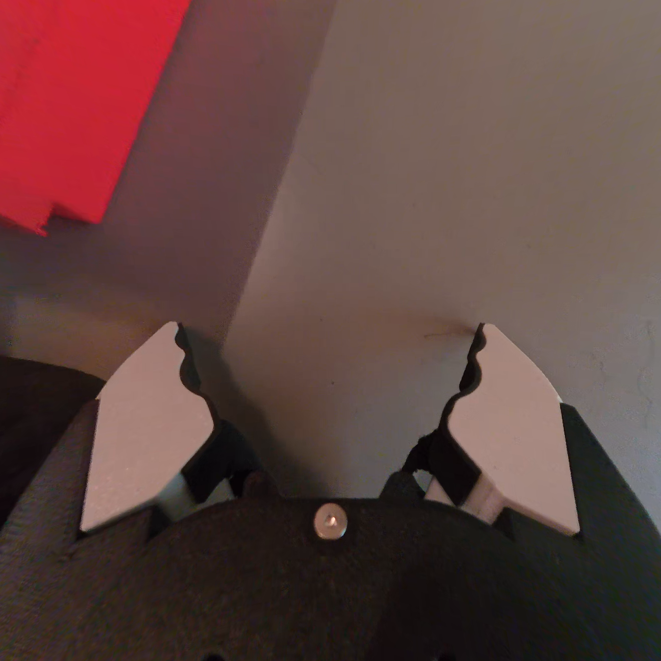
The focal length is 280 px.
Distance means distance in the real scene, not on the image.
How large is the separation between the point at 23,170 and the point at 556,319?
0.226 m

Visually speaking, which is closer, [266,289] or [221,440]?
[221,440]

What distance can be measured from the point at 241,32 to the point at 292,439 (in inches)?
9.19

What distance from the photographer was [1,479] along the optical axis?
0.105 metres

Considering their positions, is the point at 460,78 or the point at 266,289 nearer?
the point at 266,289

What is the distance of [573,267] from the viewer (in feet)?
0.467

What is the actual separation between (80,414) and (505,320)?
169 mm

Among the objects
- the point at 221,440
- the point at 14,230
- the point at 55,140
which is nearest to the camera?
the point at 221,440

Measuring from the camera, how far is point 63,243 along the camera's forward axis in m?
0.142

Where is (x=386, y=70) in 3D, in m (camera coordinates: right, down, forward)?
(0.033, -0.151, 0.162)

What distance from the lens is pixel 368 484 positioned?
0.124m

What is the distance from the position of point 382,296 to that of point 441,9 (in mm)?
185

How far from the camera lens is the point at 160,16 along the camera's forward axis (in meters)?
0.132

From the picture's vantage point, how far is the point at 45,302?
0.448ft

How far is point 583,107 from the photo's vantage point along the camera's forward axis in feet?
0.518

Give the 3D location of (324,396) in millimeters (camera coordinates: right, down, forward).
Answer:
(-3, 31, 131)

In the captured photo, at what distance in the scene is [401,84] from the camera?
0.525ft
